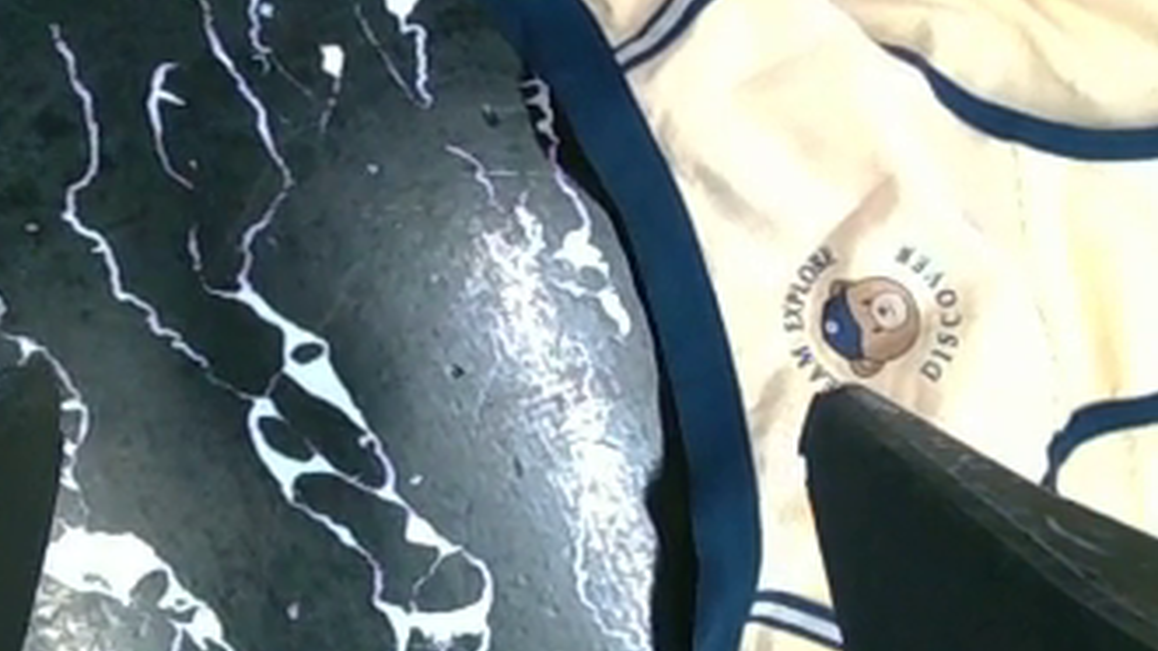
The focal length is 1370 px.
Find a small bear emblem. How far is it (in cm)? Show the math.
Location: (865, 323)
Endpoints: (823, 327), (918, 327)
Apparent size = 918 - 823 = 95 px
Real size ~ 2.0 cm
Distance = focal length * real size / apparent size = 1370 * 2.0 / 95 = 28.8 cm
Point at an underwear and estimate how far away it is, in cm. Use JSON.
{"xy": [946, 134], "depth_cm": 30.4}
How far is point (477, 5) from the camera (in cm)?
31.4
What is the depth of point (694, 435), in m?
0.307
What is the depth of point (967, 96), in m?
0.317
